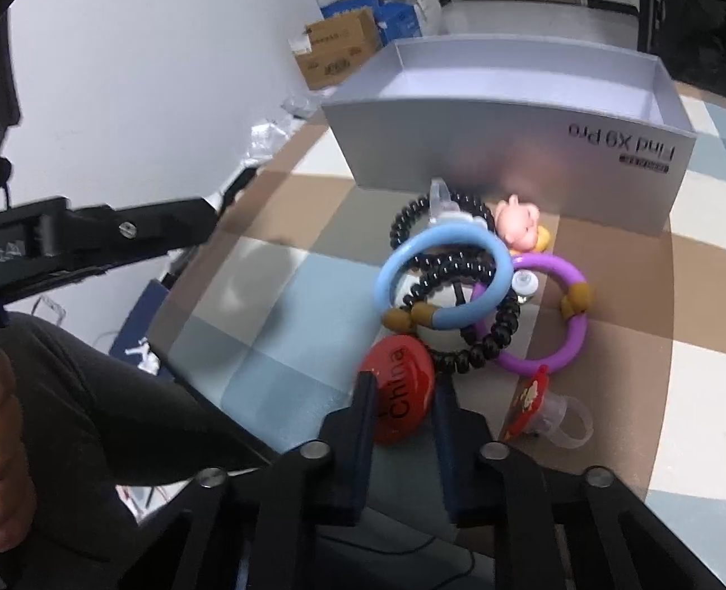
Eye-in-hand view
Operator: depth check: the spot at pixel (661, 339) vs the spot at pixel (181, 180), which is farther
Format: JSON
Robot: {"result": "spot at pixel (181, 180)"}
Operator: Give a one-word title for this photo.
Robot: Trinkets
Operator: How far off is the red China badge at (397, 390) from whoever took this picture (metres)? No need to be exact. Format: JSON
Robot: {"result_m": 0.11}
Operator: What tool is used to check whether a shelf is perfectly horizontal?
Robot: A spirit level
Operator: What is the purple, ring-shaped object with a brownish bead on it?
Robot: A hair tie or bracelet
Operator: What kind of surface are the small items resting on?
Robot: They are on a surface with a checked pattern of brown, white and bluish-grey squares.
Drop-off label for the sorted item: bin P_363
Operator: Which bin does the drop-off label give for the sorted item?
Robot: Bin P_363
